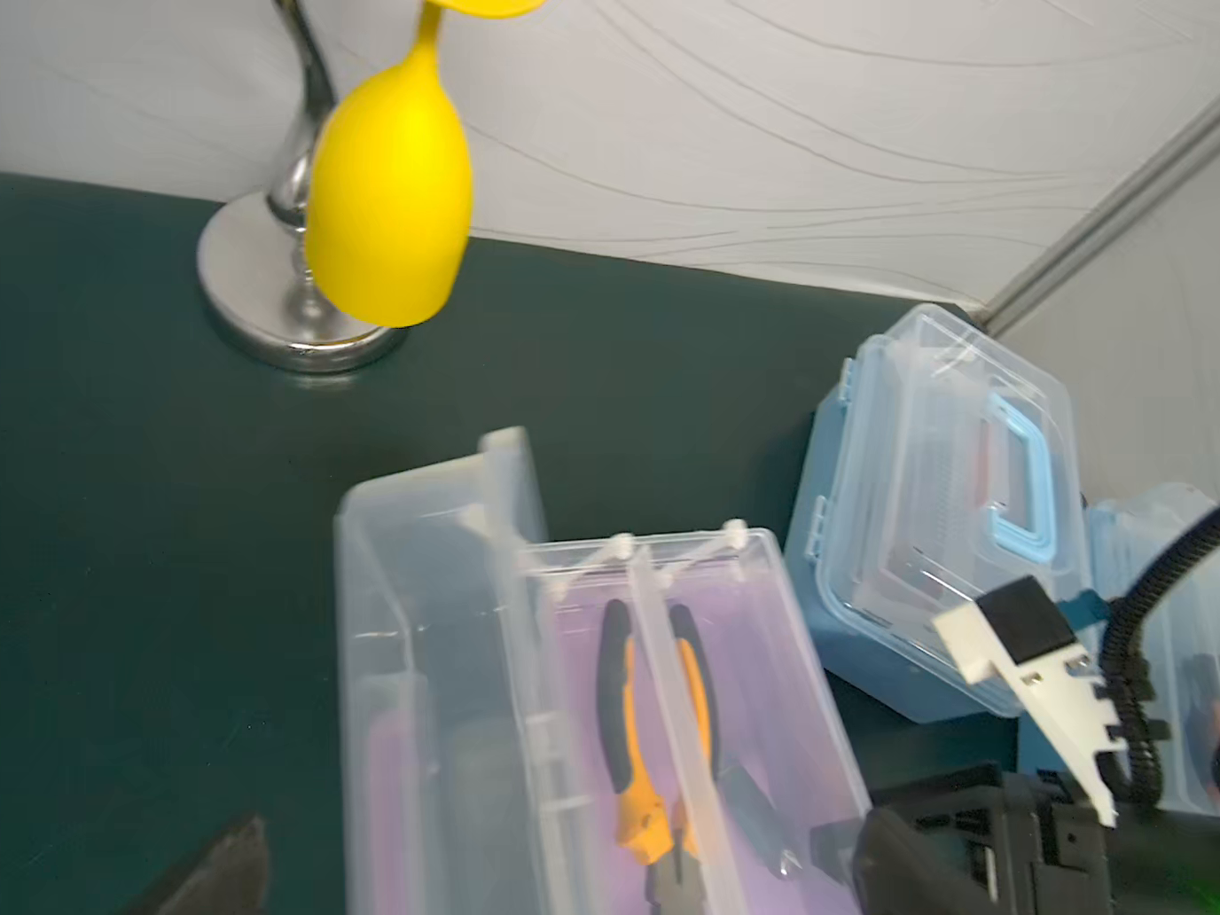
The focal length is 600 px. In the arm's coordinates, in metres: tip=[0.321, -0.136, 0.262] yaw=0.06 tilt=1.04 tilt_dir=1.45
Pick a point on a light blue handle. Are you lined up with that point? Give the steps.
Light blue handle: pixel (1032, 541)
Where the gripper would land if lowered vertically: (419, 886)
Gap right in the image ~ 0.337 m
Gap up in the image ~ 0.168 m
Image right, in the arm's axes = (cos(yaw), sin(yaw)) = (cos(0.06), sin(0.06)) = (0.998, 0.060)
Image up, in the arm's axes = (-sin(yaw), cos(yaw)) = (-0.060, 0.998)
Move = gap right * image right + gap up * image up = 0.337 * (0.998, 0.060) + 0.168 * (-0.060, 0.998) = (0.326, 0.188) m
Target = tip + move = (0.321, -0.136) + (0.326, 0.188) = (0.647, 0.052) m
Distance to move = sqrt(0.326**2 + 0.188**2) = 0.376 m
Lined up (within 0.02 m)? 0.376 >= 0.02, so no
